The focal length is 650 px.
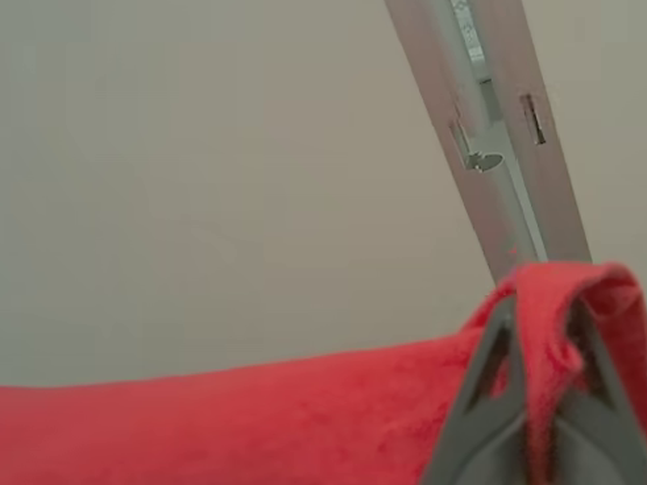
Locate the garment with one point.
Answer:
[69, 448]

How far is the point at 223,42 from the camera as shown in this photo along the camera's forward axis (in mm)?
353

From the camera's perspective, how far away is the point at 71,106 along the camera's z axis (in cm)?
40.8

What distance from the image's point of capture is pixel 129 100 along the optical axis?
39.0 cm

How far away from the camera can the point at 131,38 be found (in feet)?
1.202

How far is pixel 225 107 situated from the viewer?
0.382 m

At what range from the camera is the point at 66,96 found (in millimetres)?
406

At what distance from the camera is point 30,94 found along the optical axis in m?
0.415

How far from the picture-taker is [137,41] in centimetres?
36.6
